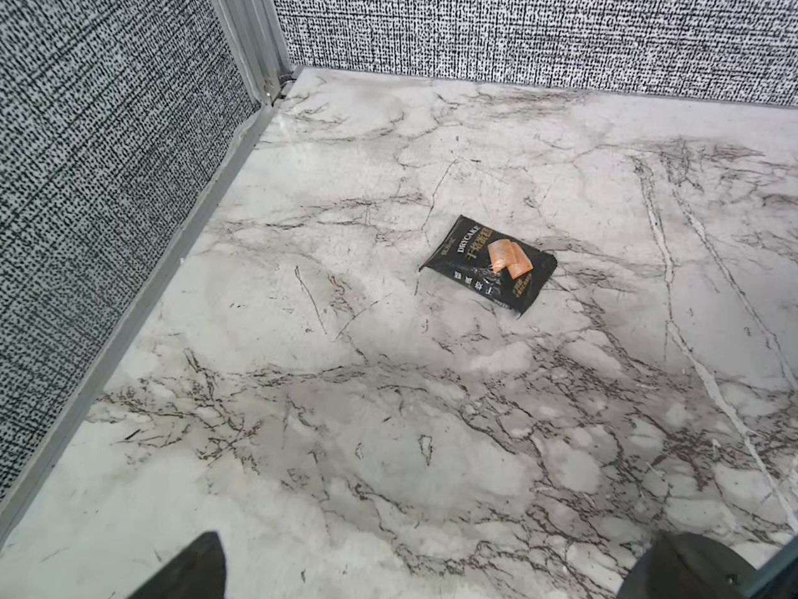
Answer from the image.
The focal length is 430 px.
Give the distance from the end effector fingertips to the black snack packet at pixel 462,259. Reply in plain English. The Euclidean distance from the gripper fingertips to the black snack packet at pixel 462,259 is 20.2 centimetres.
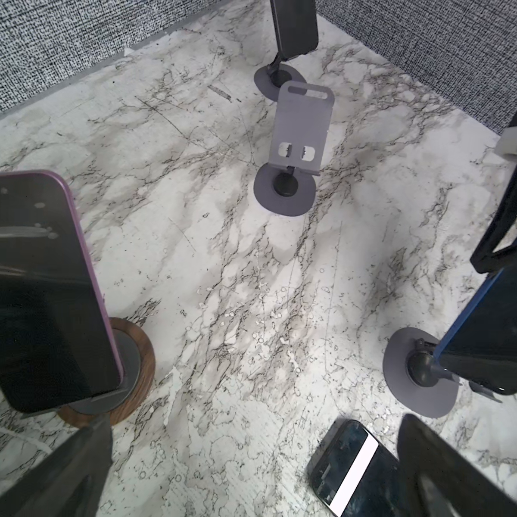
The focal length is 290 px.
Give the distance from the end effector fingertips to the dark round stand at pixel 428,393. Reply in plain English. The Euclidean distance from the gripper fingertips to the dark round stand at pixel 428,393 is 28.4 centimetres.
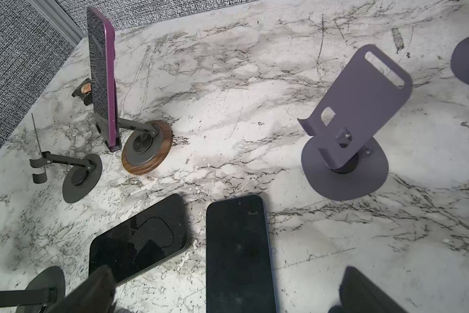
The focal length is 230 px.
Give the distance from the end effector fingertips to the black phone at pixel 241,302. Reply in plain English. The Euclidean distance from the gripper fingertips to the black phone at pixel 241,302 is 15.4 centimetres.
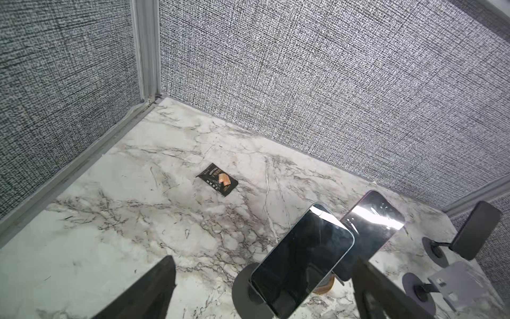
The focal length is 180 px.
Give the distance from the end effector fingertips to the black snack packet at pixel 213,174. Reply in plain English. The Euclidean distance from the gripper fingertips to the black snack packet at pixel 213,174 is 31.1 centimetres.
